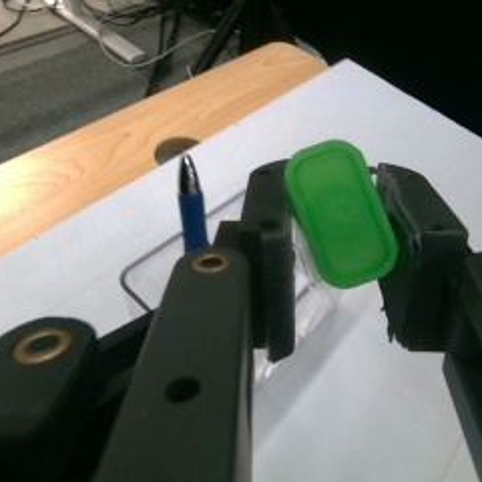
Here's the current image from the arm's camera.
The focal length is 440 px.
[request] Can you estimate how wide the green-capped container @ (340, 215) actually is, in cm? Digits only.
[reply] 1.8
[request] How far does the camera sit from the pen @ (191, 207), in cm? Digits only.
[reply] 18.7
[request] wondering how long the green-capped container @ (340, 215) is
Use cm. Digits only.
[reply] 3.2
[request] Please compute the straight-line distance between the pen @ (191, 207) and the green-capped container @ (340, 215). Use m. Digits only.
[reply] 0.109
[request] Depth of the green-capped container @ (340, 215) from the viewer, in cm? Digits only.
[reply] 9.4
